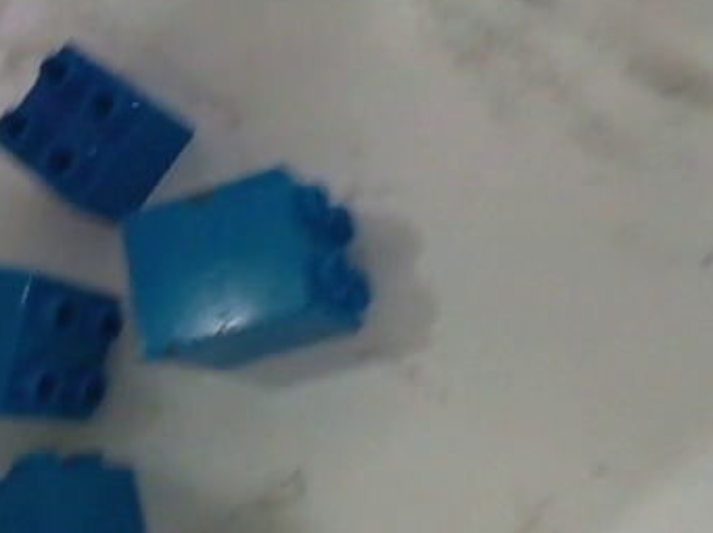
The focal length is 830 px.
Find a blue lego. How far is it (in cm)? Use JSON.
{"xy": [88, 132], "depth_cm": 19.0}
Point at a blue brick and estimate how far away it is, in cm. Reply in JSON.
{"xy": [1, 341], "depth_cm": 17.2}
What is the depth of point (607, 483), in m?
0.17
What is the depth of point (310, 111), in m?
0.20
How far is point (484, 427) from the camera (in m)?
0.18
